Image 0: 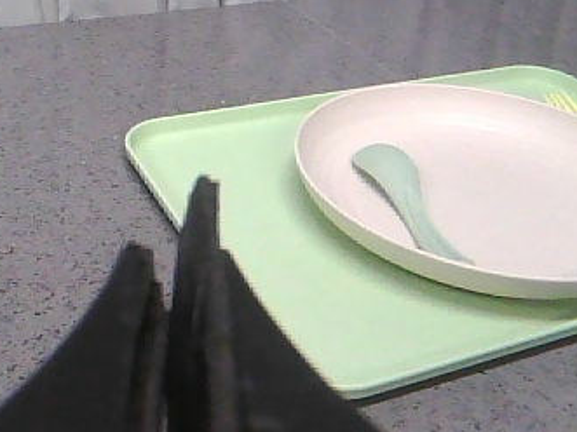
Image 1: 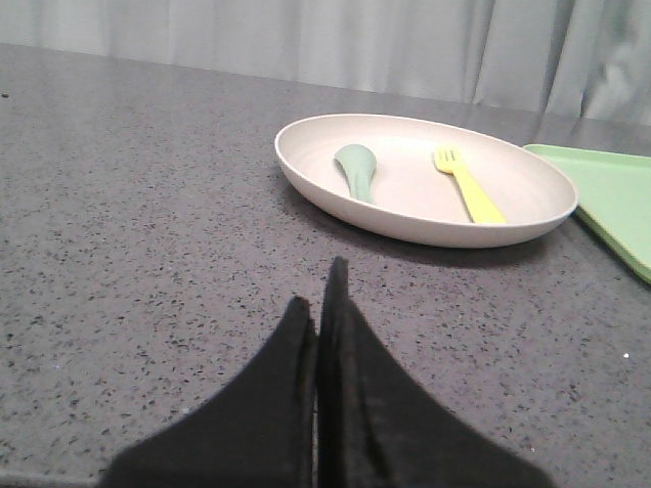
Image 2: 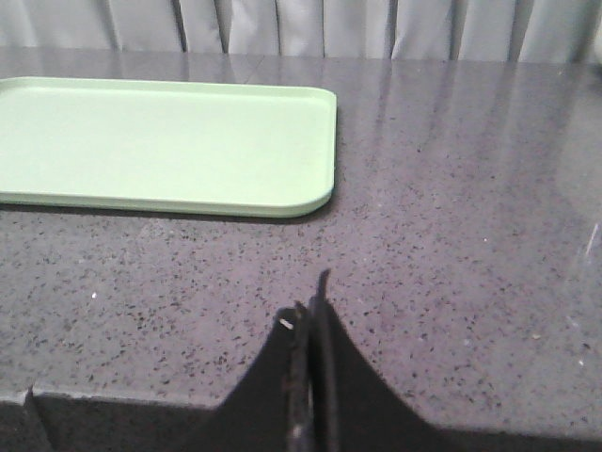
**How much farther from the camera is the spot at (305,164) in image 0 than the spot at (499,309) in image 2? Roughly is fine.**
302 mm

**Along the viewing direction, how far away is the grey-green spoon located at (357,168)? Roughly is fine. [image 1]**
393 mm

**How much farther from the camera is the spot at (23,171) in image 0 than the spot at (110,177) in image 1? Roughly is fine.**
178 mm

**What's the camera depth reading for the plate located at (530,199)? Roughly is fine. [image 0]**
561 mm

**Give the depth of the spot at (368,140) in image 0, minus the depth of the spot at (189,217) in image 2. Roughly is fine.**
301 mm

